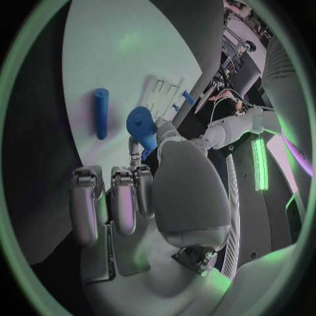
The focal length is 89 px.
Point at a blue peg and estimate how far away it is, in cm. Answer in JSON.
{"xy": [100, 112], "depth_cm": 7.2}
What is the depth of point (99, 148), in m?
0.126
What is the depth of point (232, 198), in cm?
168.0
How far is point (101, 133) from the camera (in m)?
0.090
